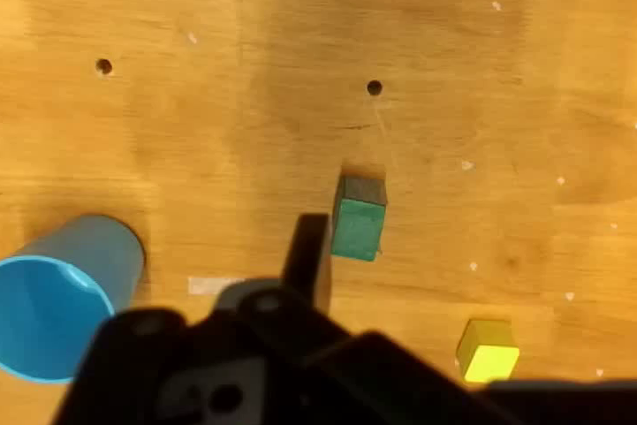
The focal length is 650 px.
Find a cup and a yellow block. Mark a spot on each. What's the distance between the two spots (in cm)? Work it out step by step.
Cup: at (43, 295), depth ≈ 40.0 cm
Yellow block: at (487, 346), depth ≈ 42.7 cm
Offset in the image plane ≈ 28.0 cm
Depth offset = 42.7 − 40.0 = 2.7 cm
Straight-line distance = √(offset in the image plane² + depth offset²) = √(28.0² + 2.7²) = 28.1 cm
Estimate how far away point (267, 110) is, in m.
0.394
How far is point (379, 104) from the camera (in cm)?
39.5
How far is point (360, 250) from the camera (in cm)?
38.9
